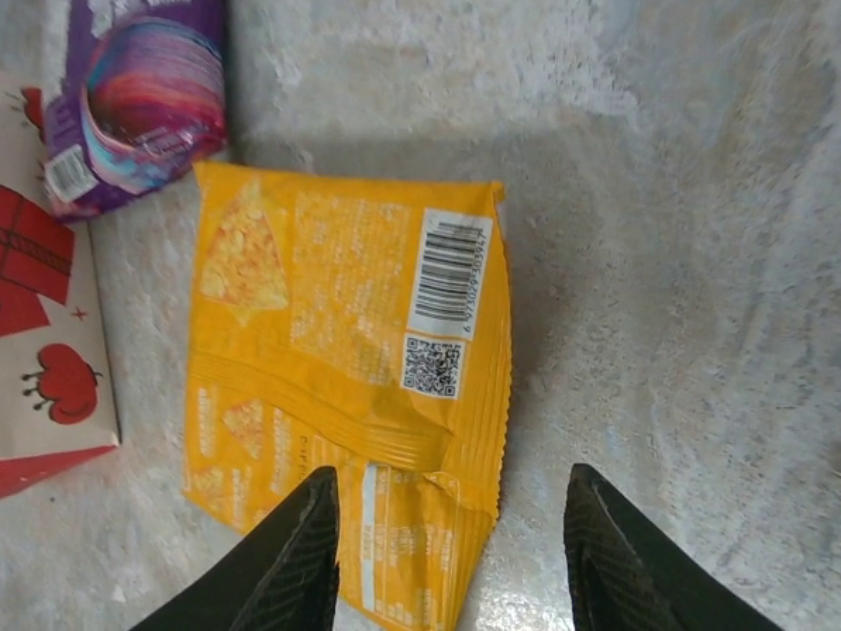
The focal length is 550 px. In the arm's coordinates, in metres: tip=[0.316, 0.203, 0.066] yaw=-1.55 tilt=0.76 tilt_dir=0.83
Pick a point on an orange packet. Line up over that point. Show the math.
Orange packet: pixel (338, 378)
Spot straight below the gripper: (577, 437)
Offset right in the image ≈ -0.058 m
Offset up in the image ≈ 0.014 m
Image right, in the arm's axes = (cos(yaw), sin(yaw)) = (cos(-1.55), sin(-1.55)) = (0.021, -1.000)
Image up, in the arm's axes = (-sin(yaw), cos(yaw)) = (1.000, 0.021)
Move = offset right * image right + offset up * image up = -0.058 * (0.021, -1.000) + 0.014 * (1.000, 0.021) = (0.013, 0.058) m
Goal = tip + move = (0.316, 0.203) + (0.013, 0.058) = (0.329, 0.261) m
Length of the move = sqrt(0.013^2 + 0.058^2) = 0.059 m
Lined up before moving (within 0.02 m)? 0.059 >= 0.02, so no
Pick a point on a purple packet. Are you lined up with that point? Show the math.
Purple packet: pixel (141, 82)
Spot straight below the gripper: (577, 437)
Offset right in the image ≈ -0.160 m
Offset up in the image ≈ 0.121 m
Image right, in the arm's axes = (cos(yaw), sin(yaw)) = (cos(-1.55), sin(-1.55)) = (0.021, -1.000)
Image up, in the arm's axes = (-sin(yaw), cos(yaw)) = (1.000, 0.021)
Move = offset right * image right + offset up * image up = -0.160 * (0.021, -1.000) + 0.121 * (1.000, 0.021) = (0.118, 0.163) m
Goal = tip + move = (0.316, 0.203) + (0.118, 0.163) = (0.434, 0.366) m
Length of the move = sqrt(0.118^2 + 0.163^2) = 0.201 m
Lined up (within 0.02 m)? 0.201 >= 0.02, so no
